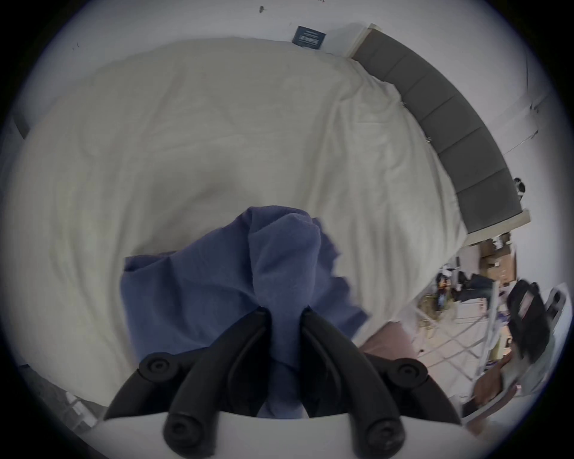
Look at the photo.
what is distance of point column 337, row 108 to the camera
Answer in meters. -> around 0.315 meters
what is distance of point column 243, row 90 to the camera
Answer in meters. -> around 0.249 meters
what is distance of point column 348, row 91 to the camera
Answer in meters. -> around 0.365 meters
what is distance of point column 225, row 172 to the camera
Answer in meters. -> around 0.199 meters
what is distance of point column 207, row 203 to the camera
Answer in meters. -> around 0.183 meters
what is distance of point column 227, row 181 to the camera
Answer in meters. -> around 0.197 meters
